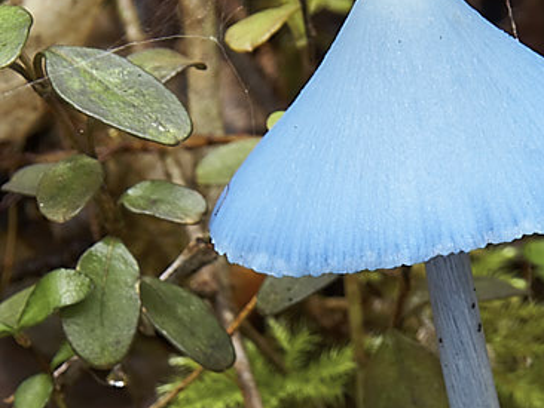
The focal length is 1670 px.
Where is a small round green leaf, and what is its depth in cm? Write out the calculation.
Location: (116, 94)
Endpoints: (45, 54), (189, 132)
Apparent span = √((189 - 45)² + (132 - 54)²) = 164 px
Physical span ≈ 1.1 cm
Distance = focal length · physical span / apparent span = 1670 · 1.1 / 164 = 11.2 cm
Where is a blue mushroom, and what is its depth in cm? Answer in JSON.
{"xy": [442, 195], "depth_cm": 10.4}
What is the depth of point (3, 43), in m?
0.11
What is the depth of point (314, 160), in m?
0.11
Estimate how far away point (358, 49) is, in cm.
11.0
